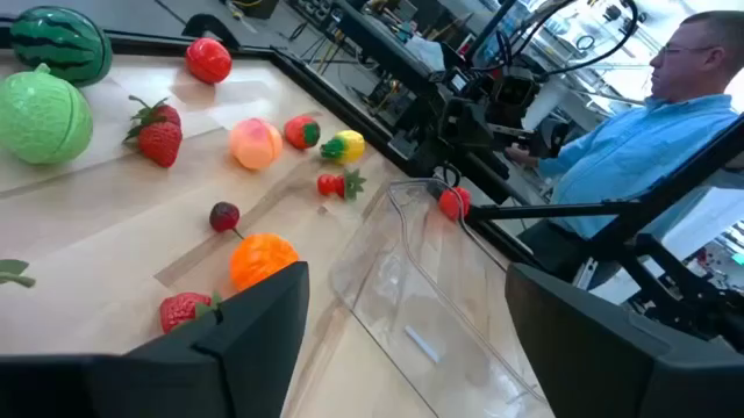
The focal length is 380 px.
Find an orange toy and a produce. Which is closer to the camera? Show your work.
Orange toy: pixel (264, 254), depth ≈ 24.8 cm
Produce: pixel (58, 38), depth ≈ 27.6 cm
Depths: 24.8 < 27.6
Closer: orange toy
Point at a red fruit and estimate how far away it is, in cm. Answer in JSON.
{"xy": [179, 305], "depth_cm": 20.2}
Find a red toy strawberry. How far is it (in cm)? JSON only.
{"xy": [344, 185], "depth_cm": 40.9}
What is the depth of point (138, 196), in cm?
24.5
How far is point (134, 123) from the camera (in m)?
0.290
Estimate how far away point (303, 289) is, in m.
0.098
